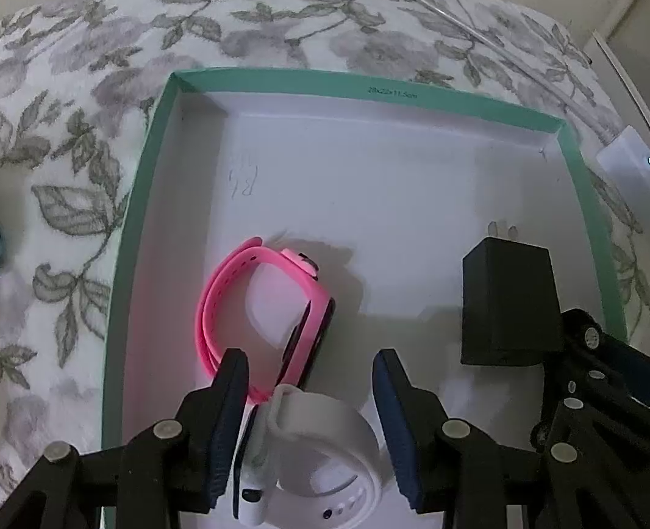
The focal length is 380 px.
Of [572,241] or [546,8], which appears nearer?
[572,241]

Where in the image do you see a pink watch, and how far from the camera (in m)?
(266, 315), 0.153 m

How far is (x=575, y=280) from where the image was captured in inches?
7.15

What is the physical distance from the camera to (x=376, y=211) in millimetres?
176

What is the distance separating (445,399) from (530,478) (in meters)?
0.089

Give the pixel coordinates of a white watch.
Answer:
[327,455]

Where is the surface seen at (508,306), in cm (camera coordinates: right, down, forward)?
(7.4, 1.7, 13.8)

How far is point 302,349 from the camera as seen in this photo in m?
0.129

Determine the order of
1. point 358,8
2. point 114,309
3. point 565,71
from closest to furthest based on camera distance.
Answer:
1. point 114,309
2. point 358,8
3. point 565,71

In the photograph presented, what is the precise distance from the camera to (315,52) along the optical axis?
21.4 cm

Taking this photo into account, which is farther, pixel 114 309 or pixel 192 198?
pixel 192 198

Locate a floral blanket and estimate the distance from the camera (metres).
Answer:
(65,138), 0.171 metres

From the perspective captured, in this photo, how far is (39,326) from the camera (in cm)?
13.7

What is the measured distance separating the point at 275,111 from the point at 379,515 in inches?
7.86

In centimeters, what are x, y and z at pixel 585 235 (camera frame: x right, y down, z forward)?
(14.9, -1.6, 17.7)

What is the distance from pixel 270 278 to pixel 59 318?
0.102 meters

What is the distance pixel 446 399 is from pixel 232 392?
100 mm

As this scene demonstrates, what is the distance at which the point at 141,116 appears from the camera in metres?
0.181

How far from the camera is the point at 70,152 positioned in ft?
0.553

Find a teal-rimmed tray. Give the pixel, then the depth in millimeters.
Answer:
(368,85), 176 millimeters

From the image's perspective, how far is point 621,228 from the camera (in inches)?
8.10
